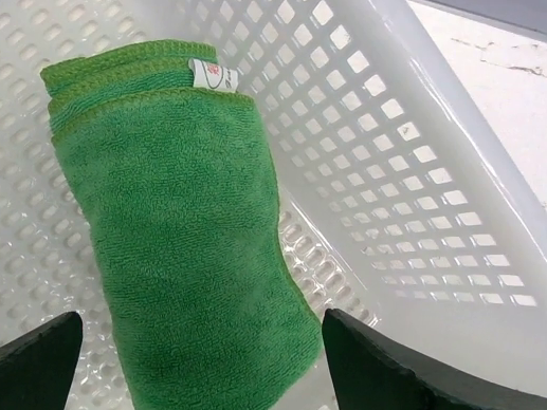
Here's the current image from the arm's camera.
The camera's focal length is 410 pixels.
Input: Are my finger tips less than 17 cm off from the small white label at 213,76? (Y/N)
Output: Y
Input: Left or right of the gripper: the green towel at 163,157? Tell me briefly.
Output: Should be left.
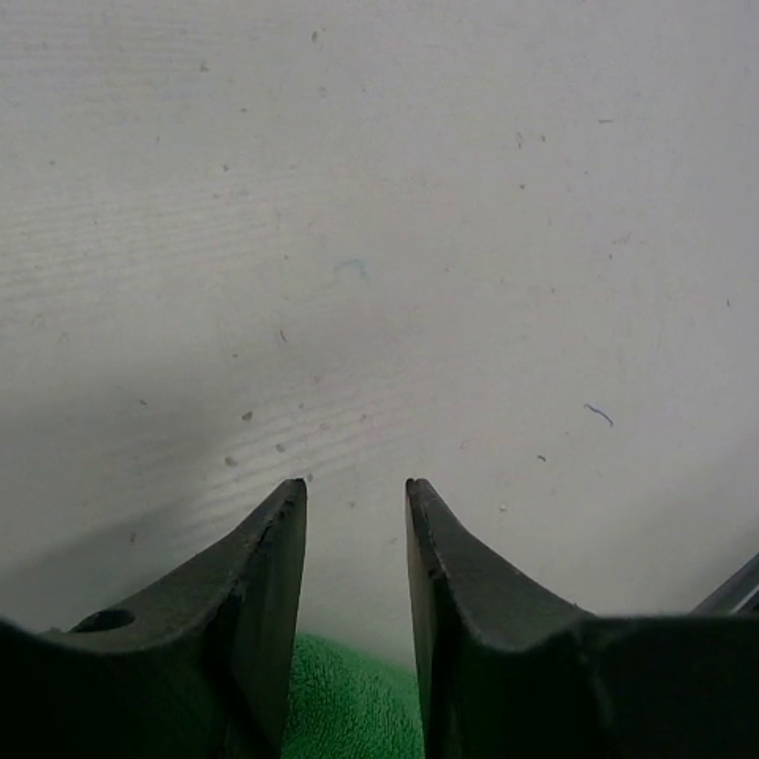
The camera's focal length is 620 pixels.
Input: Are my finger tips less than 17 cm off from the green towel at 354,704? (Y/N)
Output: Y
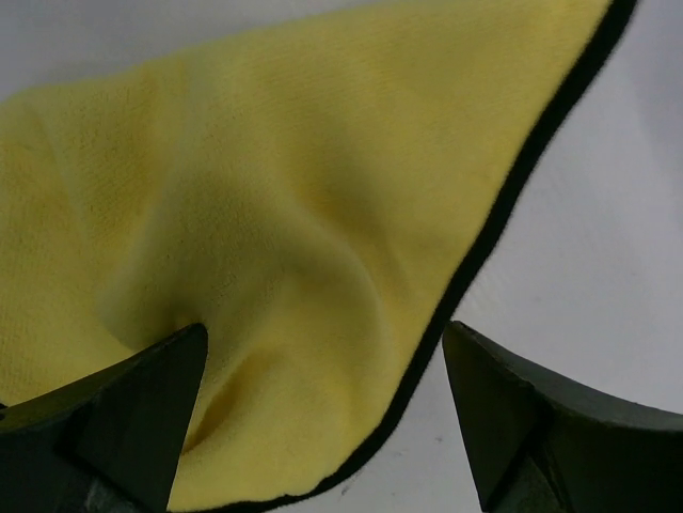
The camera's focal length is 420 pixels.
Input: Are my finger tips less than 10 cm off from the yellow cloth at 285,186? (Y/N)
Output: Y
